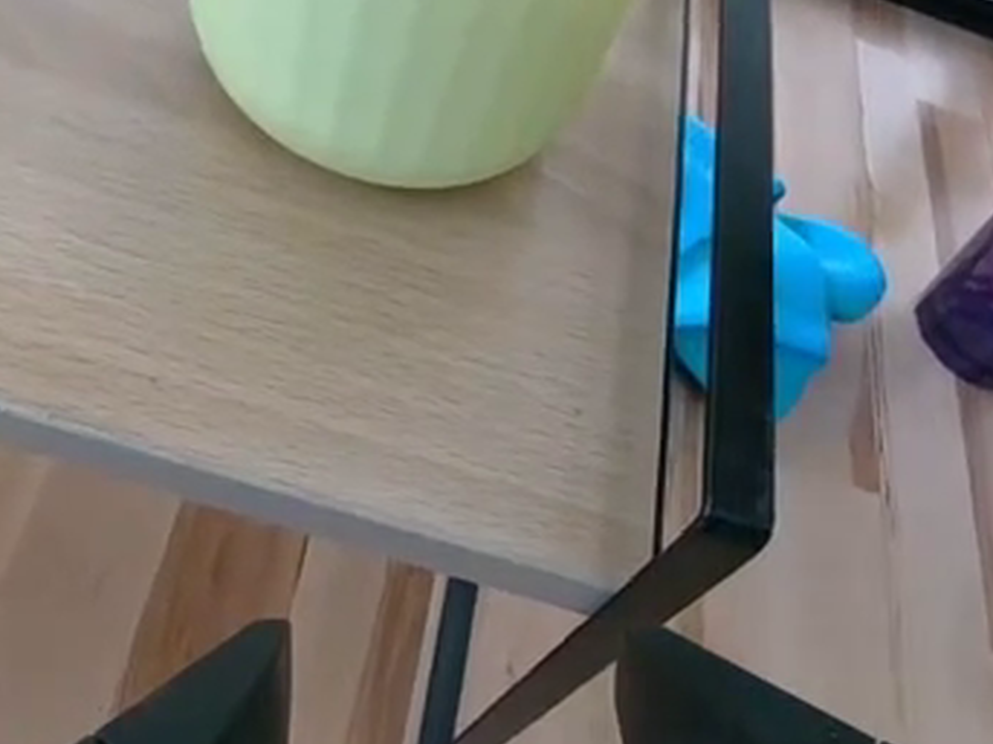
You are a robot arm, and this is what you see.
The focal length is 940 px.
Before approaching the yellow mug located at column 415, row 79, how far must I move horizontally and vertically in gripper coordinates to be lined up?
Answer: Left by 0.5 centimeters, up by 7.0 centimeters
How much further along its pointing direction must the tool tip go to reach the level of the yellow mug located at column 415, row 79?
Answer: 8.2 centimeters
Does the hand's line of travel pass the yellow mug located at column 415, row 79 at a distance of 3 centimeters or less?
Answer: Nope
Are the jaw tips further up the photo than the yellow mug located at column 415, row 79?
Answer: Nope
